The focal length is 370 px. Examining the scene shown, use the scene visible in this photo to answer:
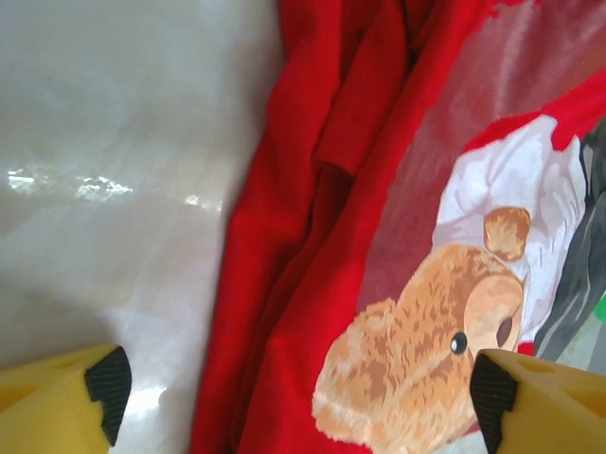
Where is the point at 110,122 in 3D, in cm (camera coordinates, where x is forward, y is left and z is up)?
(8.5, 4.3, 2.5)

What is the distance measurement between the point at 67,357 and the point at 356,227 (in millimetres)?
79

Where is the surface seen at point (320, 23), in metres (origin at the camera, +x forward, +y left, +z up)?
(0.096, -0.006, 0.054)

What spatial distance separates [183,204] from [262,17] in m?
0.057

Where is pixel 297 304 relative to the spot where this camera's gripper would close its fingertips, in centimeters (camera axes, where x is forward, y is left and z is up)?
(1.4, 0.1, 1.3)

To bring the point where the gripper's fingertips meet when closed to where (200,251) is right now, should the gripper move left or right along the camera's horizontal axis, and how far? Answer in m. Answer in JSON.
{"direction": "left", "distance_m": 0.029}

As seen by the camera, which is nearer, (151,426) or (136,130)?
(136,130)

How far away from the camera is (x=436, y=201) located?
0.134 meters

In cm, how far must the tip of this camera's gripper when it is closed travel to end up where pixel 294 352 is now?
1.4

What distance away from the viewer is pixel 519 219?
162mm

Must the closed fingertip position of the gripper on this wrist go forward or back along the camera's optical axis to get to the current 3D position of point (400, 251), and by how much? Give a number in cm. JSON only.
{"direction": "forward", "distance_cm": 3.2}

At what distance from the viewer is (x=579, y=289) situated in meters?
0.203

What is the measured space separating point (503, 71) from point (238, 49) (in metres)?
0.089

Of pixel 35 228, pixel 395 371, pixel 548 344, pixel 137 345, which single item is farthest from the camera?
pixel 548 344

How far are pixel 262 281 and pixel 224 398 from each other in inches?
1.56

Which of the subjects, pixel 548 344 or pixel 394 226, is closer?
pixel 394 226

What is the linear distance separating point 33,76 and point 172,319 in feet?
0.221

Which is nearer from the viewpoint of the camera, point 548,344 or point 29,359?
point 29,359

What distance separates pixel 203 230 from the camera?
106 mm

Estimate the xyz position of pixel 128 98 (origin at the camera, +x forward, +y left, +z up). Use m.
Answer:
(0.086, 0.039, 0.031)

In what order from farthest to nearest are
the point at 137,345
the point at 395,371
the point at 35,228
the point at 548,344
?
the point at 548,344
the point at 395,371
the point at 137,345
the point at 35,228

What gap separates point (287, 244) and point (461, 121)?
72mm

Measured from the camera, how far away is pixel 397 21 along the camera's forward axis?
0.108 m

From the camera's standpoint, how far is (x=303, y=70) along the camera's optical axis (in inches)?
3.82

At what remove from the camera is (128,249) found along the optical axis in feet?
0.309

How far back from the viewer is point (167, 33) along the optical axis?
89 mm

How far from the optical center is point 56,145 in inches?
3.13
